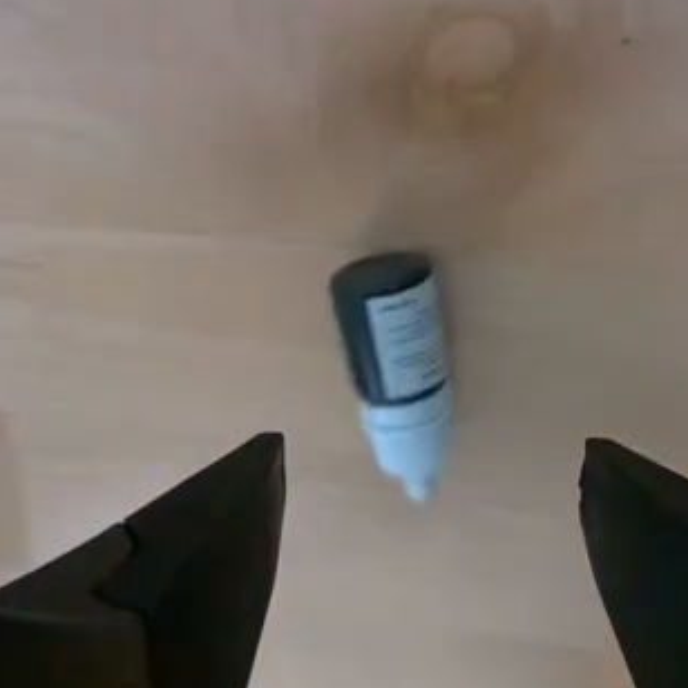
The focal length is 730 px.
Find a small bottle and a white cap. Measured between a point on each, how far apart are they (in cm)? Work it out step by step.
Small bottle: pixel (385, 287), depth ≈ 13.4 cm
White cap: pixel (409, 427), depth ≈ 14.3 cm
Difference in the image plane ≈ 2.8 cm
Depth difference = 14.3 − 13.4 = 0.9 cm
Straight-line distance = √(difference in the image plane² + depth difference²) = √(2.8² + 0.9²) = 2.9 cm
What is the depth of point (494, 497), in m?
0.164
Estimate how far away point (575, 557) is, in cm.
16.8
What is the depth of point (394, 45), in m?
0.124
